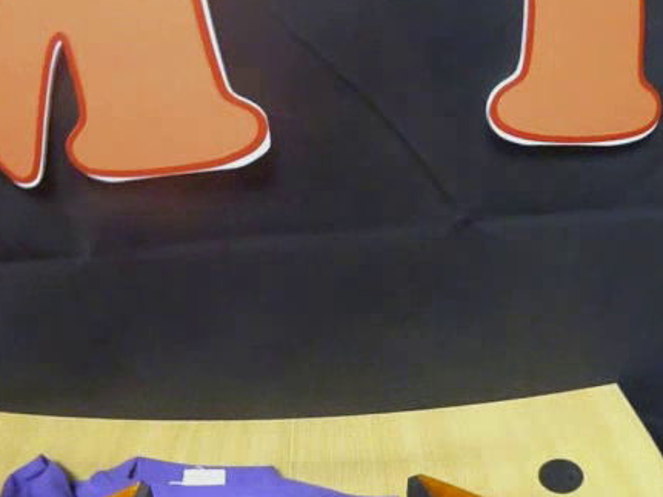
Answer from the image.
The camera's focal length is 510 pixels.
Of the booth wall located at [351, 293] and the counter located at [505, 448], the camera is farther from the counter.
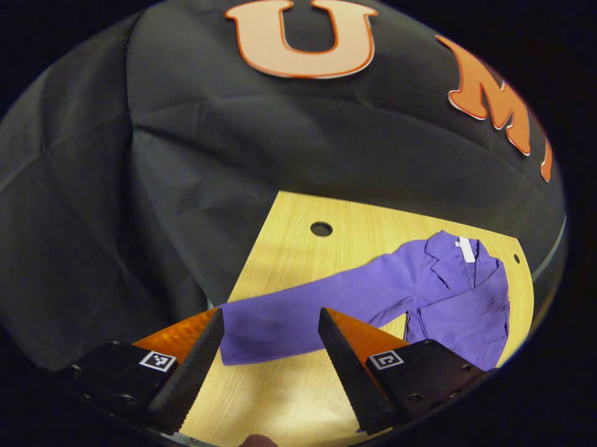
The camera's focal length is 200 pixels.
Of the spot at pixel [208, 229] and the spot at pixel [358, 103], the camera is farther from the spot at pixel [208, 229].
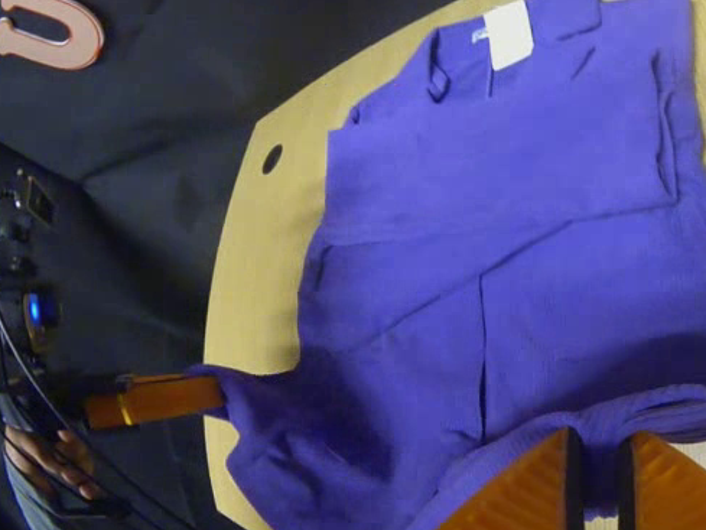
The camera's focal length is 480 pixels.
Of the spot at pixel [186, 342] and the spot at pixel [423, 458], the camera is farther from the spot at pixel [186, 342].
